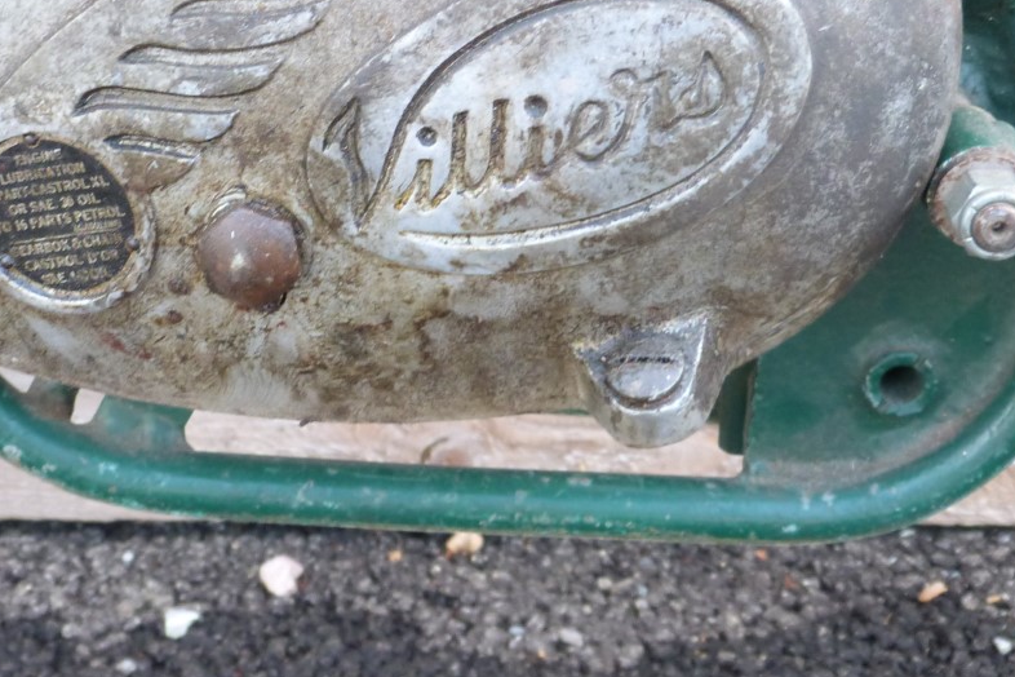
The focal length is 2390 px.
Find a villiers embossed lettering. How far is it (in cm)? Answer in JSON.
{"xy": [562, 111], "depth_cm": 82.9}
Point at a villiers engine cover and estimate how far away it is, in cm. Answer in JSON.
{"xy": [434, 78], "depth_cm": 82.7}
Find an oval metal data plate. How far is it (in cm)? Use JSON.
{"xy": [53, 217], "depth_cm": 85.7}
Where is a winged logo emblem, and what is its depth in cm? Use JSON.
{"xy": [239, 10], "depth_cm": 83.0}
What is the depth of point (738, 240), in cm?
85.8
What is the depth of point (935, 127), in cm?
85.9
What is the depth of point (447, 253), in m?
0.849
